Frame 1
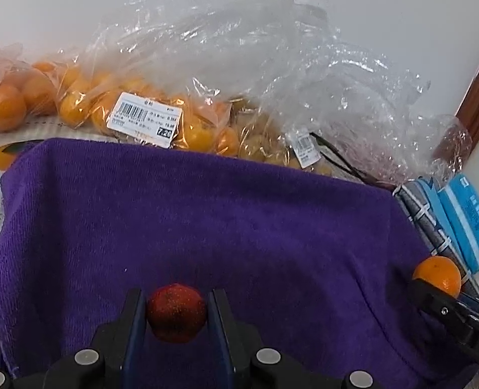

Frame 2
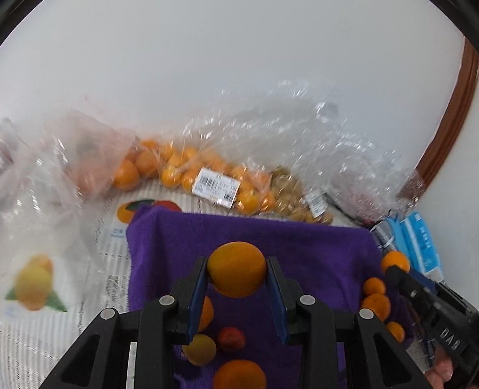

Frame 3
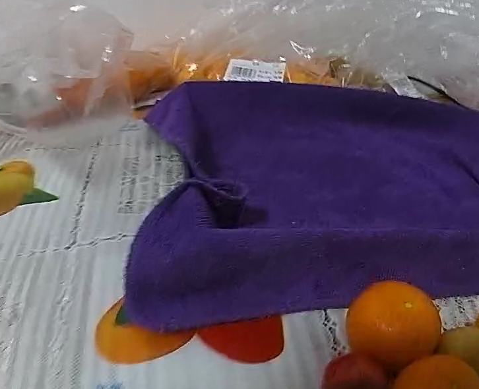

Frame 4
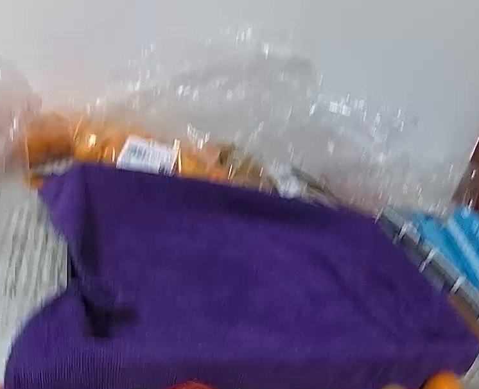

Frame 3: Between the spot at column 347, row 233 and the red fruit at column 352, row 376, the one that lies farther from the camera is the spot at column 347, row 233.
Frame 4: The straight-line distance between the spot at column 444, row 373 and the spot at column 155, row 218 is 0.262 m.
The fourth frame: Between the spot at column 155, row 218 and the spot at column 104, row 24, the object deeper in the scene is the spot at column 104, row 24.
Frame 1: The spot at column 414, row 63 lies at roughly 0.431 m from the camera.
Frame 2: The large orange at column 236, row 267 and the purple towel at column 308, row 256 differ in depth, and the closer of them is the large orange.
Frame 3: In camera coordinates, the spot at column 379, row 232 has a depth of 0.170 m.
